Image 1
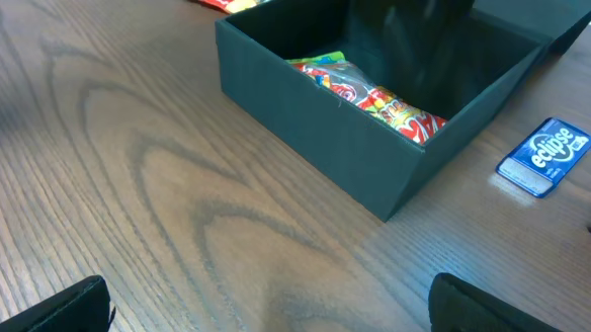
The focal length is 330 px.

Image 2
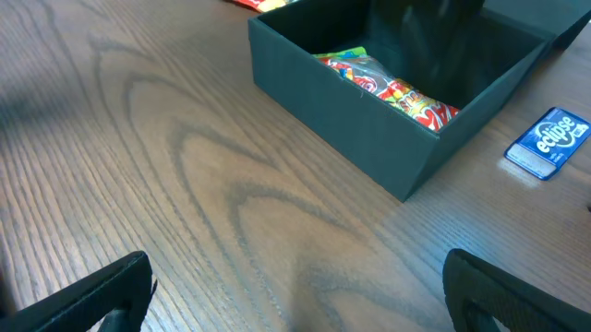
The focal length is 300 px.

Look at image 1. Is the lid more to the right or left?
Right.

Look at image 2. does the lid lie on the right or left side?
Right.

